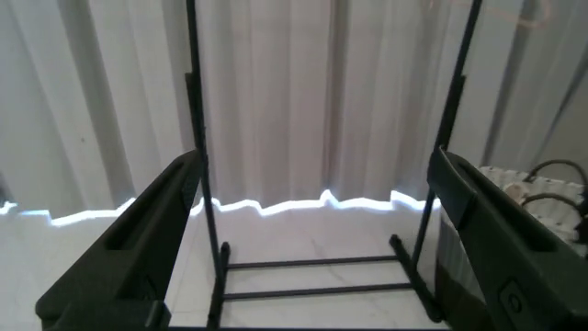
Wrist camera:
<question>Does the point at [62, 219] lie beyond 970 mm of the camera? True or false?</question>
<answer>True</answer>
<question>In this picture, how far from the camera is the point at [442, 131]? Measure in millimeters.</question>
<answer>872 mm</answer>
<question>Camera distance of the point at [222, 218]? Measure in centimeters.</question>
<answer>138.3 cm</answer>
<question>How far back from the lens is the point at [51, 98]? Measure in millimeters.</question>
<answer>1153 mm</answer>
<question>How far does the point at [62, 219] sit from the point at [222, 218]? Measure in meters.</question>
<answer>0.708 m</answer>
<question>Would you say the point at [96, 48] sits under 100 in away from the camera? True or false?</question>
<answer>True</answer>
